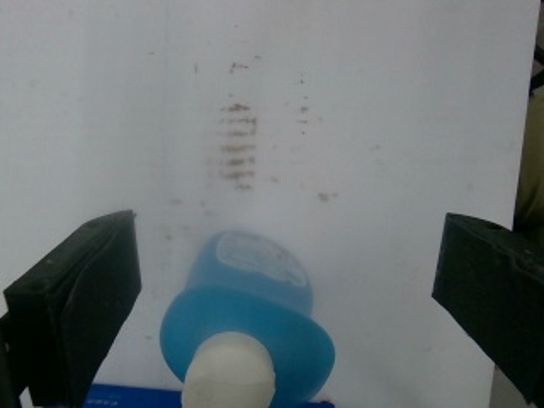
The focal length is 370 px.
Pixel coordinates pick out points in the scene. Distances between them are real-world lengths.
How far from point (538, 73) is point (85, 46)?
93.4cm

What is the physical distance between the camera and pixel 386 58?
12.16 inches

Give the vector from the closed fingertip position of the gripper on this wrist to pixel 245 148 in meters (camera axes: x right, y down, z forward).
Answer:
(-0.026, -0.054, 0.198)

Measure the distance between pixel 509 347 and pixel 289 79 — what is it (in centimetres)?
26.8

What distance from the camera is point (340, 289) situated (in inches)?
12.85

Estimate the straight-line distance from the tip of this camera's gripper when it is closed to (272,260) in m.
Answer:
0.212

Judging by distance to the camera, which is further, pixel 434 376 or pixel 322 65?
pixel 434 376

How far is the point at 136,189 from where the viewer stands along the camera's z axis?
313 millimetres

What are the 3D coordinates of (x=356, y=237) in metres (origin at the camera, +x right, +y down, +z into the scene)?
(0.072, 0.028, 0.322)

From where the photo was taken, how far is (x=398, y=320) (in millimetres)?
330

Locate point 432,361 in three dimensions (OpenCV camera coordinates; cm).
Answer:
(14.2, 14.0, 33.5)

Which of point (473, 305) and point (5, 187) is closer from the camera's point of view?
point (473, 305)

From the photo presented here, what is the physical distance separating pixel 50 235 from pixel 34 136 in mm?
87

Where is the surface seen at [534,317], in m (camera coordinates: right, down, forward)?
(0.048, 0.021, 0.071)

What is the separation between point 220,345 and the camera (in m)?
0.136

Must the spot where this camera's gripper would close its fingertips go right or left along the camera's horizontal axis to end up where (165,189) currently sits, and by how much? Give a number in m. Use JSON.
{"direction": "left", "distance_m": 0.095}

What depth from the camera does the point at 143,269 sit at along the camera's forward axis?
1.048 ft

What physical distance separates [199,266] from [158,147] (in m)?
0.107

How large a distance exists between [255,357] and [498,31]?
32.5 centimetres

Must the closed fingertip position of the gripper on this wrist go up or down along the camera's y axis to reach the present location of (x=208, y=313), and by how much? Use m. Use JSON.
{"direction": "down", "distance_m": 0.039}

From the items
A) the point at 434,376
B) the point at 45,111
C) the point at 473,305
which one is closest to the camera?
the point at 473,305

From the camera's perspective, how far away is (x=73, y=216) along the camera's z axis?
31.3 cm

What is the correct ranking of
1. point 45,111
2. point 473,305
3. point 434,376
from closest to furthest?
point 473,305, point 45,111, point 434,376

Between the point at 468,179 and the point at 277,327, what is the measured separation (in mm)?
241

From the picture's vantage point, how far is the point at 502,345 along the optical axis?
0.079 meters

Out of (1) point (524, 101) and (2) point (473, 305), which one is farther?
(1) point (524, 101)

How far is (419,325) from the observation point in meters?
0.332
